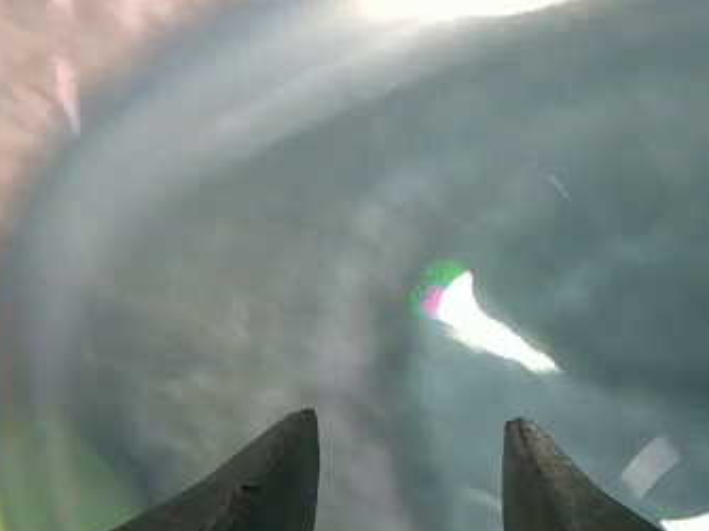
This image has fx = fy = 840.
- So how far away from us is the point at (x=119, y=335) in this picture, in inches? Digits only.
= 9.4
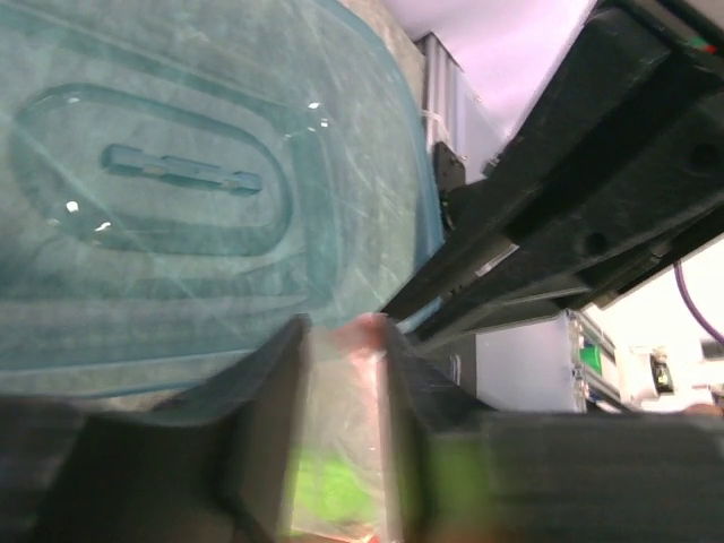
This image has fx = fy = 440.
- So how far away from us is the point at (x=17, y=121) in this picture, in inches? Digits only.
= 8.8
